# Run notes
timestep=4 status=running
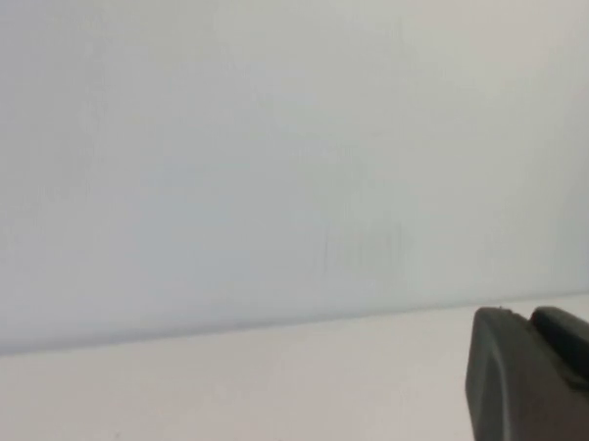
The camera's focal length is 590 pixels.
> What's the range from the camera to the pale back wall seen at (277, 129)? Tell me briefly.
Looks like 65.1 centimetres.
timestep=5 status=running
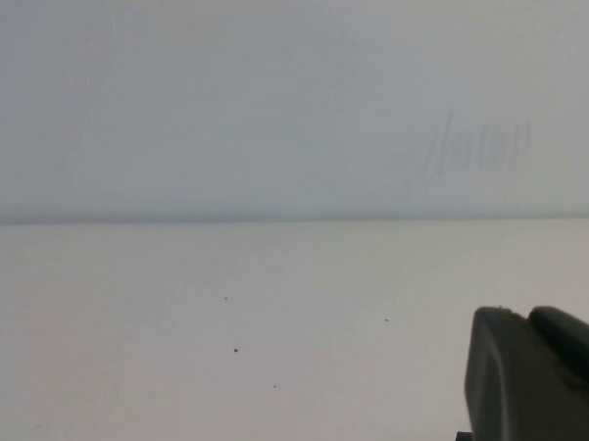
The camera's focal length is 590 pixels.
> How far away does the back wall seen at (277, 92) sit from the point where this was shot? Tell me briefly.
About 62.7 centimetres.
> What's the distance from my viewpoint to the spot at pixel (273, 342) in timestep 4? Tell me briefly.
Close to 69.2 centimetres.
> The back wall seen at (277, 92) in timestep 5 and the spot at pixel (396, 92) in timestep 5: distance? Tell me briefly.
Around 12.8 centimetres, point to point.
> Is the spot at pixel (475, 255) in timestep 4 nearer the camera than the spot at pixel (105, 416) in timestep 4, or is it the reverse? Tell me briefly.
The spot at pixel (105, 416) in timestep 4, I think.
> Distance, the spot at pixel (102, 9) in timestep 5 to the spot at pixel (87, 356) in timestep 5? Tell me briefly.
33.1 centimetres
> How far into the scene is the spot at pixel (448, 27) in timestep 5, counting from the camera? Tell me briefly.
It's roughly 61.9 centimetres from the lens.
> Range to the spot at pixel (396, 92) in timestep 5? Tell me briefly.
64.2 centimetres.
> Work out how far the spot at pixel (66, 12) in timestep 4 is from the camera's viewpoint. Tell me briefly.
Depth: 55.4 centimetres.
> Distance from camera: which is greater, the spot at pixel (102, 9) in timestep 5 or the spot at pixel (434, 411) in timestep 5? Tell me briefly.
I think the spot at pixel (102, 9) in timestep 5.
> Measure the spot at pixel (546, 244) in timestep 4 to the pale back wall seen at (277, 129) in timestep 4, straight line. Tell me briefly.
Estimated: 41.8 centimetres.
